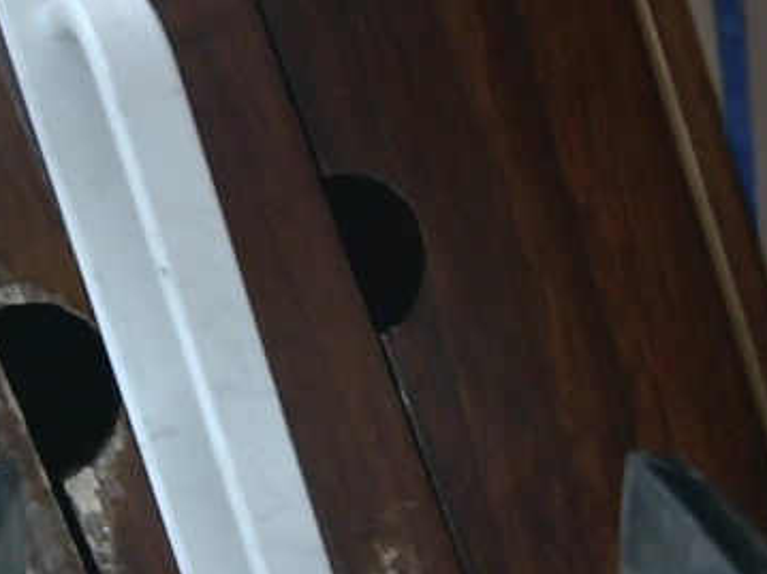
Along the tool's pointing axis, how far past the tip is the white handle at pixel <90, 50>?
About 1.2 in along the axis.

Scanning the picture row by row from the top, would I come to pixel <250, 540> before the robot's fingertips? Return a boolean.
False.

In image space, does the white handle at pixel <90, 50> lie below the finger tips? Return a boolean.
False.

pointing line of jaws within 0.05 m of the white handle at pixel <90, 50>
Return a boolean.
False

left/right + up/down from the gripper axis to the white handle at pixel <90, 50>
It's 1.6 in to the left and 2.5 in up in the gripper's frame.

